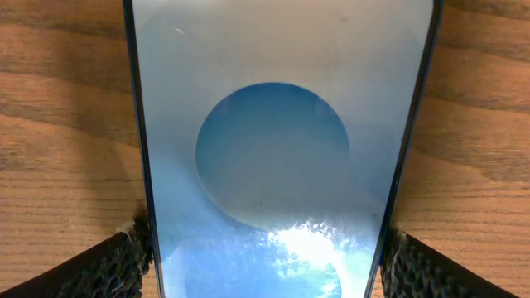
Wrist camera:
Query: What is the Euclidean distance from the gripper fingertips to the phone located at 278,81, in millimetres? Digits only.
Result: 57
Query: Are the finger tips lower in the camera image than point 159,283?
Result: no
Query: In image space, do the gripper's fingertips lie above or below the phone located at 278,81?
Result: below
